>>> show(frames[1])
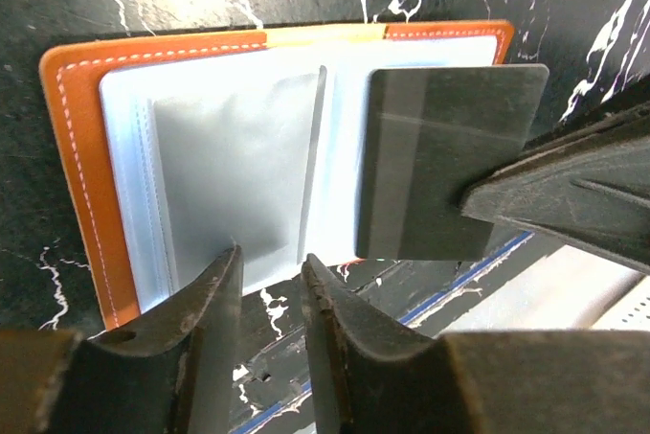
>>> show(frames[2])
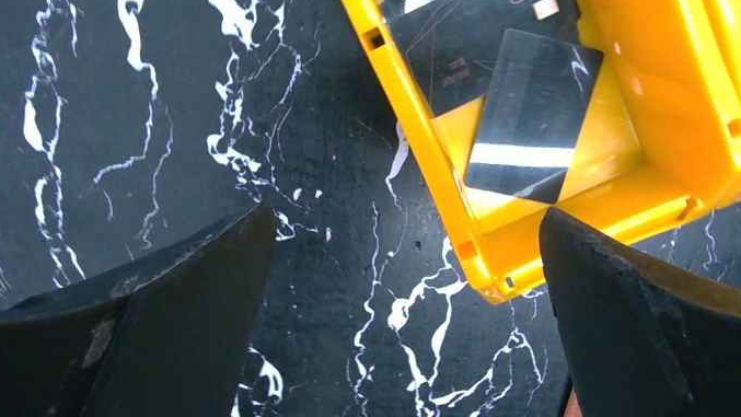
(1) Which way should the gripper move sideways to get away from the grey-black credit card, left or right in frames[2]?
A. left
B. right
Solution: A.
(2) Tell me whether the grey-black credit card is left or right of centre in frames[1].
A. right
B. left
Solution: A.
